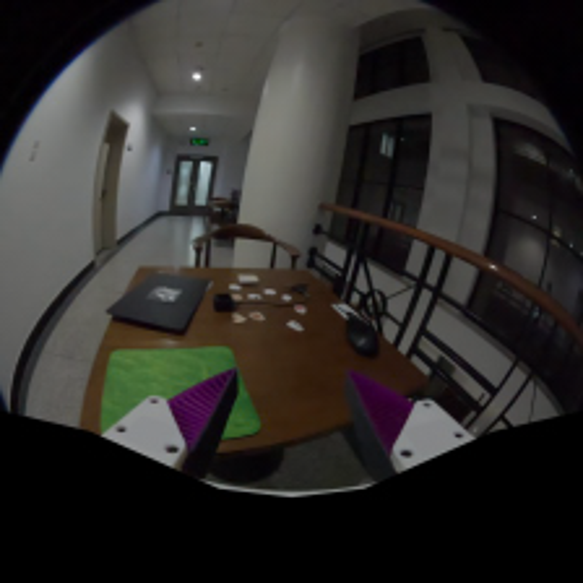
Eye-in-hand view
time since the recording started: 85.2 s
[request] Which would the camera see as farther away: the wooden handrail seen at (451, 245) or the spot at (102, 292)?
[reply] the spot at (102, 292)
[request] What's the z-distance of the brown wooden table seen at (282, 370) from the camera? No need to be exact.
[reply] 0.4 m
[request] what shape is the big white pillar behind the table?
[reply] it's a round column, like a tall cylinder.
[request] Tell me the distance between the camera and the green mat seen at (126, 391). No need to be exact.
[reply] 0.3 m
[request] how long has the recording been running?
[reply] 85.2 seconds
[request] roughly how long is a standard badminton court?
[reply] a standard badminton court is about 13.4 metres long.
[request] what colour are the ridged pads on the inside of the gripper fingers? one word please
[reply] purple
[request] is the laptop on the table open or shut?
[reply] it's shut
[request] Distance of the spot at (365, 430) from the lens? No need to be exact.
[reply] 0.1 m
